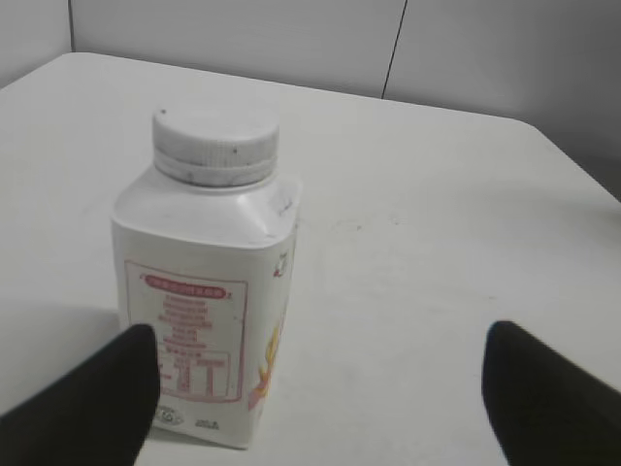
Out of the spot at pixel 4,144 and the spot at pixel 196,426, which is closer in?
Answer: It's the spot at pixel 196,426.
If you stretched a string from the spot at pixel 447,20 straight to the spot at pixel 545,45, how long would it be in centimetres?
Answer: It comes to 12.7 cm.
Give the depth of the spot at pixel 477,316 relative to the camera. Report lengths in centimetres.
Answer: It's about 28.2 cm away.
